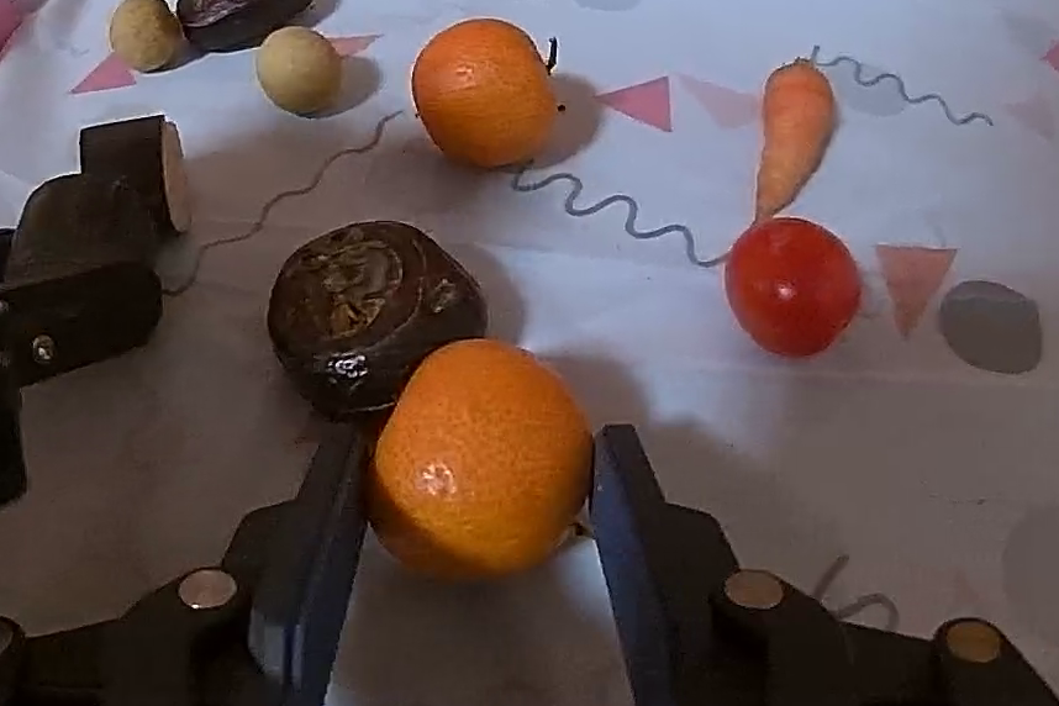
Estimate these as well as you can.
If some code reports x(the red tomato near (791, 274)) > x(the close orange near (483, 447)) for this photo, which way across the image, left or right, does its x-axis run?
right
Seen from behind a backlit sign showing this photo, does the close orange near (483, 447) appear to the right or left of the red tomato near (791, 274)?
right
Does the close orange near (483, 447) fail to be nearer the camera than the small carrot near (799, 107)?
no
Panning which way, left or right, would be a mistake if you want the small carrot near (799, 107) centred in the shot?
left
